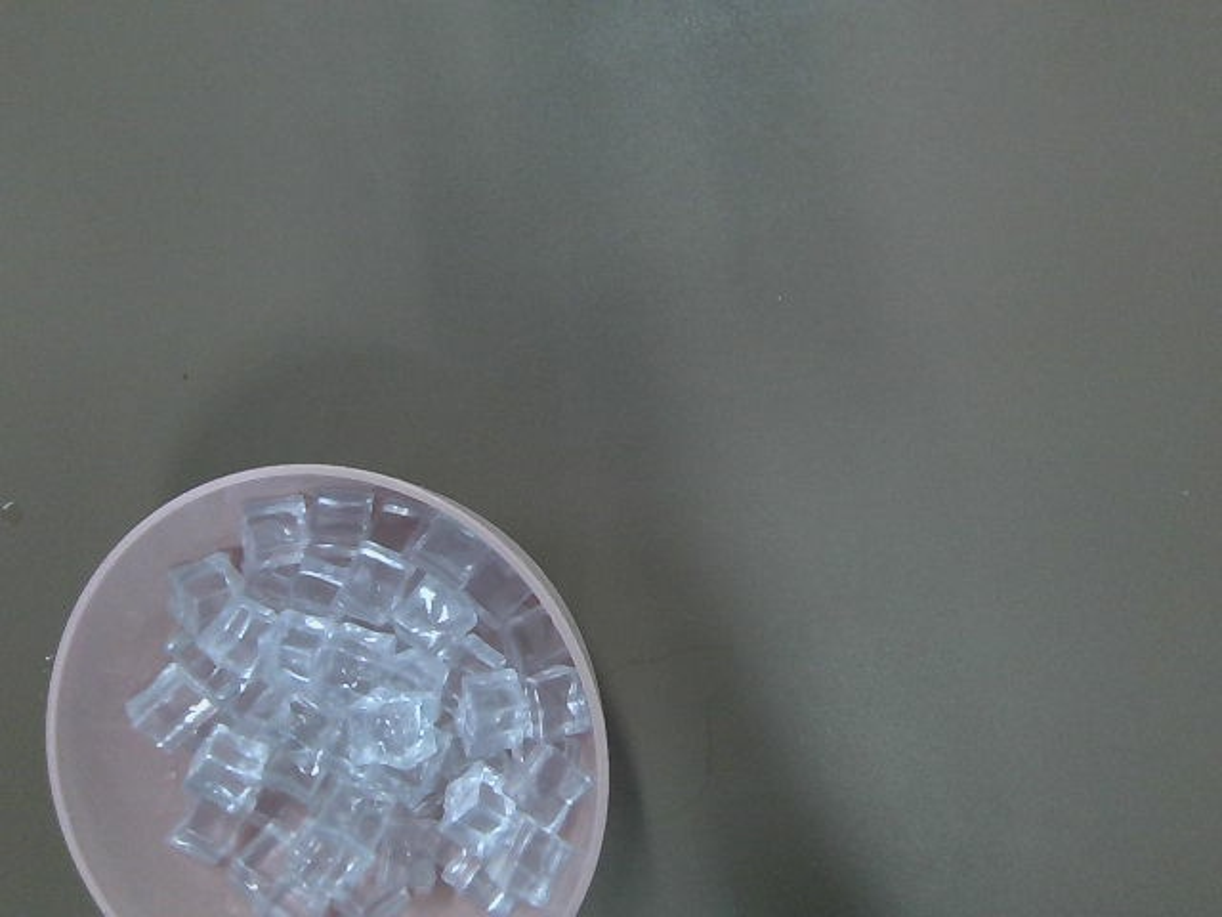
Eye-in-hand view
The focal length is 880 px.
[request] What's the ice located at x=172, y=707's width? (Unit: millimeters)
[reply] approximately 25 millimeters
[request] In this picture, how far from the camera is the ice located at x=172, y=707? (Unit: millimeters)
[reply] approximately 340 millimeters
